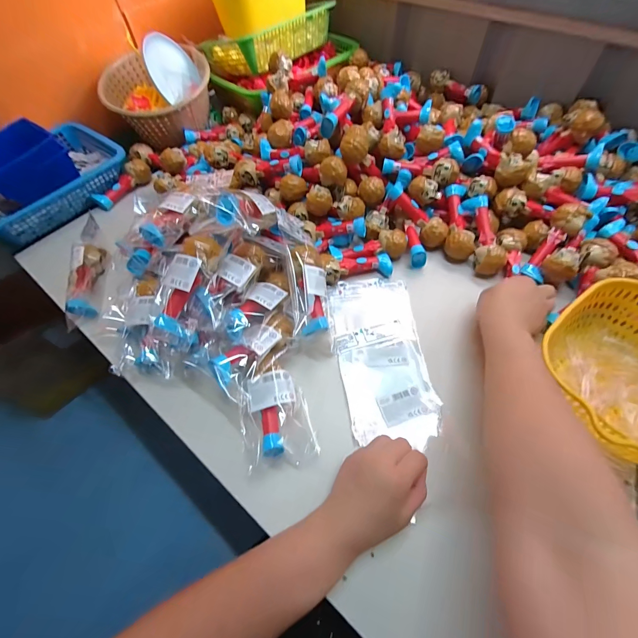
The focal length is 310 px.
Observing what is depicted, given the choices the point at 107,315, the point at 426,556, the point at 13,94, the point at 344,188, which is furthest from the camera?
the point at 13,94

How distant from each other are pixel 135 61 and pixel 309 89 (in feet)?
1.363

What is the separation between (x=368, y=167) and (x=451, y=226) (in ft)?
0.563

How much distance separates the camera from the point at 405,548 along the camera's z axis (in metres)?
0.322

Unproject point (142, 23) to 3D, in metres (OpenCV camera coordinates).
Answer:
(-0.390, -0.654, 0.686)

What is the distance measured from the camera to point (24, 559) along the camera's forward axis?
1.217 meters

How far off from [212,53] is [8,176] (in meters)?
0.481

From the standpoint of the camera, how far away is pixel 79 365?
112.8cm

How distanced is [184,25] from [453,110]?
0.695 meters

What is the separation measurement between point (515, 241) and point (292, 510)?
488 millimetres

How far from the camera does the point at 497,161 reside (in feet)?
1.660

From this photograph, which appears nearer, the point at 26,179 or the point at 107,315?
the point at 107,315

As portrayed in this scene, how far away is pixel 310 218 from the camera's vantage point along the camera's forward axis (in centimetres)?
54.1

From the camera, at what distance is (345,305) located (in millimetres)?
477

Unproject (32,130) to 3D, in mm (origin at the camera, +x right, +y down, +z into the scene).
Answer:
(-546, -360, 592)

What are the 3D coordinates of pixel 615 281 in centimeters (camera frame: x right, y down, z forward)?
(36.9, -4.6, 38.6)

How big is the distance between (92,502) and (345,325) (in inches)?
64.49

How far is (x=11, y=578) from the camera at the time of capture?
3.874 ft

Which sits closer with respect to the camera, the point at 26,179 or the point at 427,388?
the point at 427,388

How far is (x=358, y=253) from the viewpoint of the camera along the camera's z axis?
50.3cm

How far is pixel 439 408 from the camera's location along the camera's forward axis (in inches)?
15.36

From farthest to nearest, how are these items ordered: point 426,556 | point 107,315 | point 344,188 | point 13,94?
point 13,94 > point 344,188 > point 107,315 > point 426,556

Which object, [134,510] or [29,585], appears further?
[134,510]
